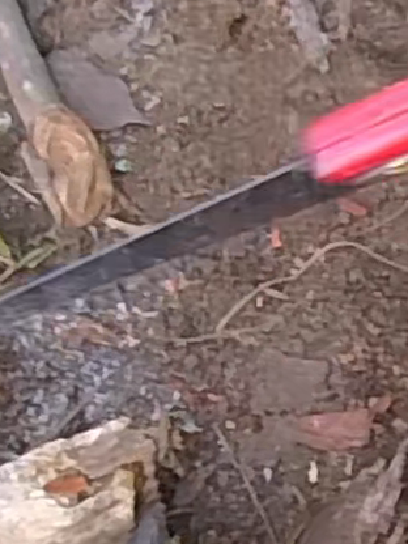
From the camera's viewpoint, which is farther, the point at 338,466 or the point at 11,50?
the point at 11,50

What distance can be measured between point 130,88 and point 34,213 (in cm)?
10.2

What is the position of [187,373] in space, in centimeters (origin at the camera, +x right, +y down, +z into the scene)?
(-1.0, 6.0, 56.0)

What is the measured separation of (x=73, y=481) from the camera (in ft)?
1.468

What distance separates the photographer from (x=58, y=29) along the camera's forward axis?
62.2 cm

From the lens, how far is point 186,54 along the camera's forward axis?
619 mm

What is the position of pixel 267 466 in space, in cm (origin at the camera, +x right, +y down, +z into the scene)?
(3.5, 11.0, 53.9)

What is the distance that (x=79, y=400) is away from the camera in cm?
55.8

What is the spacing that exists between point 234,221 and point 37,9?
0.649 feet

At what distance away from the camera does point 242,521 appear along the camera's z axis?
534 mm

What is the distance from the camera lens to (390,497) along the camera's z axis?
508 millimetres

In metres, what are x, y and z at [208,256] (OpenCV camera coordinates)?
(0.002, -0.009, 0.573)

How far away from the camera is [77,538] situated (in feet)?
1.444

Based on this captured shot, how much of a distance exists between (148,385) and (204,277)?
0.238 ft

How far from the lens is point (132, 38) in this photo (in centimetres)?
62.2

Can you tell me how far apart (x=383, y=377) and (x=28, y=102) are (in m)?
0.263

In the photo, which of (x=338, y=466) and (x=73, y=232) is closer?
(x=338, y=466)

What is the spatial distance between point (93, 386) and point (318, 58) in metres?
0.250

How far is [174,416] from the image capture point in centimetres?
55.5

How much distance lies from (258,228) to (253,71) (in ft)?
0.358
